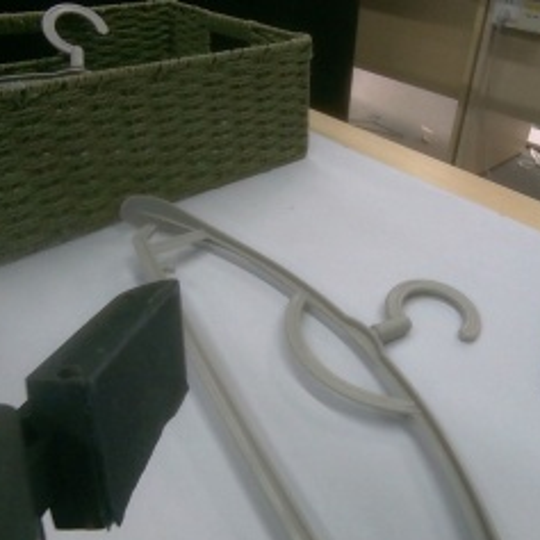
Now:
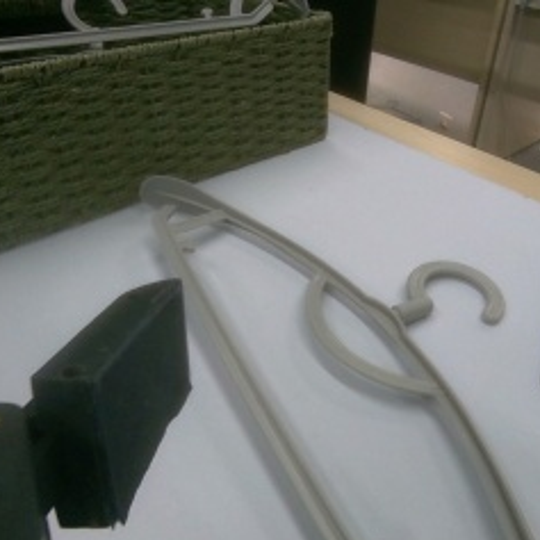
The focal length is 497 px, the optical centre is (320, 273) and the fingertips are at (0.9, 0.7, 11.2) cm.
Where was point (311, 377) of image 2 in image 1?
[290, 396]
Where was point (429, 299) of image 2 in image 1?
[407, 318]
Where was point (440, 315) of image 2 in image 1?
[418, 334]
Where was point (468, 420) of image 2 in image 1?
[444, 438]
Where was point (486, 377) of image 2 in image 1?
[463, 395]
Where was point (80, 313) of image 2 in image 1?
[60, 333]
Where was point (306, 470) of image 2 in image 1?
[285, 490]
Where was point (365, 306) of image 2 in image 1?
[344, 325]
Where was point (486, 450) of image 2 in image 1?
[461, 467]
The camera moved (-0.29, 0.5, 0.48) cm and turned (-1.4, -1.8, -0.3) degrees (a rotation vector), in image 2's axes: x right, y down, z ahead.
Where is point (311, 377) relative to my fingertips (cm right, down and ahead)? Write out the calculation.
Match in image 1: (290, 396)
Lens distortion: small
Without the rotation = (290, 396) rotated by (1.4, 1.8, 0.3) degrees = (305, 383)
Shift in x = 305 - 311 = -6 px, too small to triangulate
Depth ≈ 27.6 cm
Right of the camera = (x - centre x) × depth / focal length = (311 - 320) × 27.6 / 497 = -0.5 cm
Down from the camera = (y - centre y) × depth / focal length = (377 - 273) × 27.6 / 497 = 5.8 cm
From the fingertips = (right, down, depth) - fingertips = (-0.5, 5.8, 27.6) - (0.9, 0.7, 11.2) = (-1.4, 5.1, 16.4) cm
Between the fingers? no
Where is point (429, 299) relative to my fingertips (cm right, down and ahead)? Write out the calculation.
Match in image 1: (407, 318)
Lens distortion: small
Without the rotation = (407, 318) rotated by (1.4, 1.8, 0.3) degrees = (423, 307)
Shift in y = 307 - 299 = 8 px, too small to triangulate
Depth ≈ 31.2 cm
Right of the camera = (x - centre x) × depth / focal length = (429 - 320) × 31.2 / 497 = 6.8 cm
Down from the camera = (y - centre y) × depth / focal length = (299 - 273) × 31.2 / 497 = 1.6 cm
From the fingertips = (right, down, depth) - fingertips = (6.8, 1.6, 31.2) - (0.9, 0.7, 11.2) = (5.9, 0.9, 20.0) cm
Between the fingers? no
